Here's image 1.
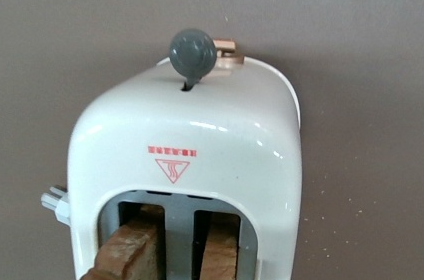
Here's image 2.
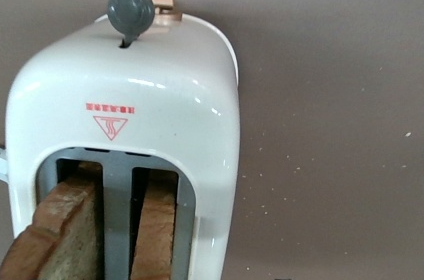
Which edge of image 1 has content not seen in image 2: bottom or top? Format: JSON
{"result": "top"}
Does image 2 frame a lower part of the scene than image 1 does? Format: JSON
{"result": "yes"}
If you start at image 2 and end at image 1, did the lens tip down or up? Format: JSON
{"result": "up"}
